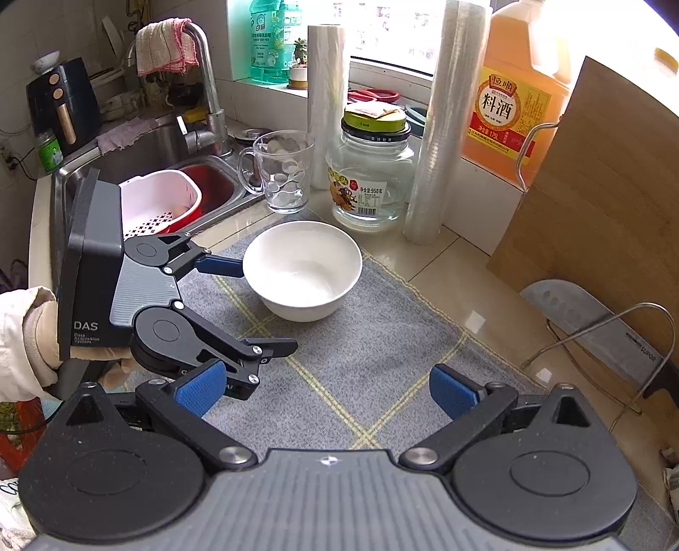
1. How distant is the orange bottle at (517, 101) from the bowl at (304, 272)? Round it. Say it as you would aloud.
Thirty centimetres.
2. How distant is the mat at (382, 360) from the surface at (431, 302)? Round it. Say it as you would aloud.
Nine centimetres.
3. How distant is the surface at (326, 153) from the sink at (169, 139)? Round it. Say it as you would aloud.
Sixty-five centimetres.
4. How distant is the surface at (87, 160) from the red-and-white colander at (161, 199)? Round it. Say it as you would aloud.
Forty-three centimetres.
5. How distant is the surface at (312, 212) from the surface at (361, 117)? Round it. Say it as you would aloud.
Fifteen centimetres.
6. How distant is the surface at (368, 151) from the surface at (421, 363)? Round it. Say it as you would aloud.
Twenty-three centimetres.
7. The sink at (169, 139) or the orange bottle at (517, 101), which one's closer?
The orange bottle.
